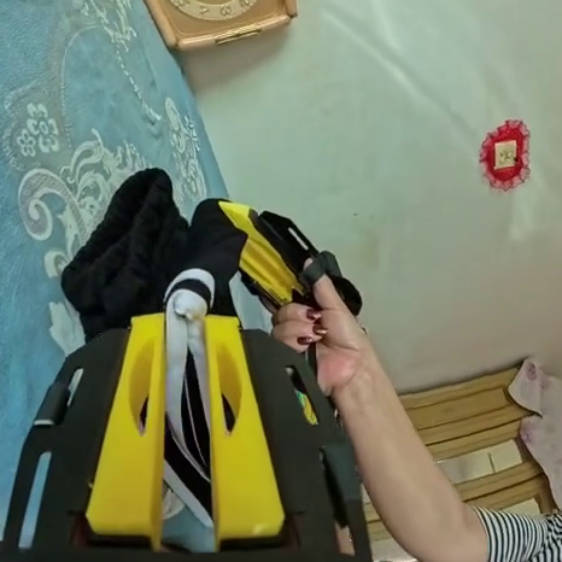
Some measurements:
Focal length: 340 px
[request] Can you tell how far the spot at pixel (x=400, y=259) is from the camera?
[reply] About 1.714 m from the camera.
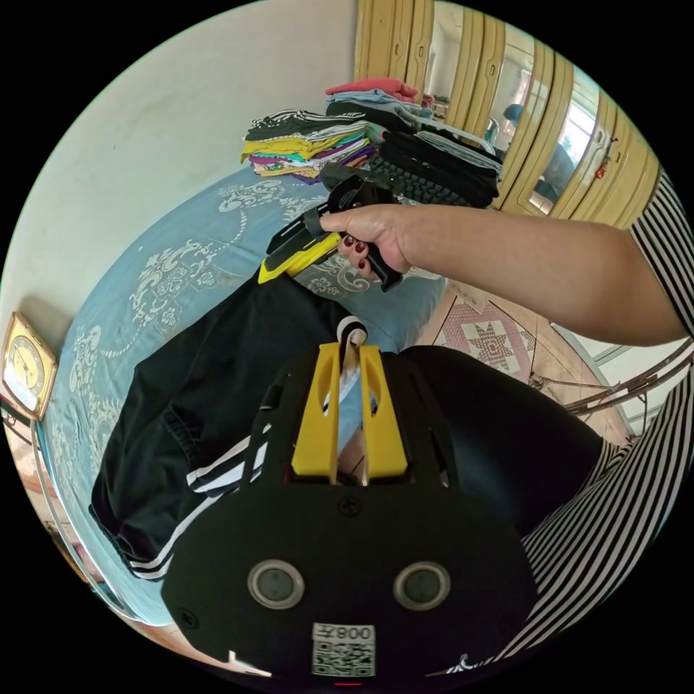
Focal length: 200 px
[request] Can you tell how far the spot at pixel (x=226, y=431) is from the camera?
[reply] About 0.274 m from the camera.
